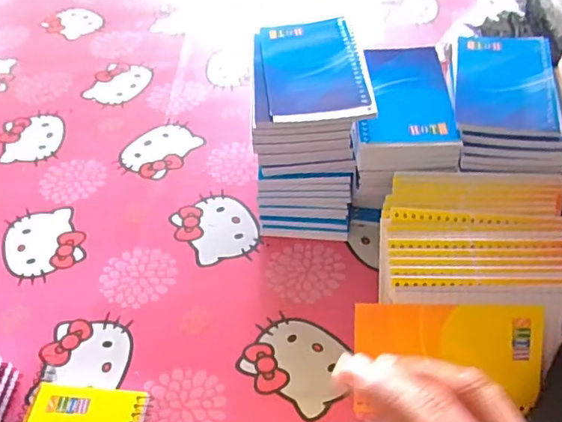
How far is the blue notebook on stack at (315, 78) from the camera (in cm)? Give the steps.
Endpoints: (254, 79), (370, 79)
Physical span ≈ 10.1 cm
Apparent span = 370 − 254 = 116 px
Focal length ≈ 510 px
Depth = focal length × physical span / apparent span = 510 × 10.1 / 116 = 44.4 cm
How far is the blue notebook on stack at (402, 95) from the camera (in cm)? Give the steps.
Endpoints: (356, 133), (459, 133)
Physical span ≈ 9.0 cm
Apparent span = 459 − 356 = 103 px
Depth = focal length × physical span / apparent span = 510 × 9.0 / 103 = 44.6 cm
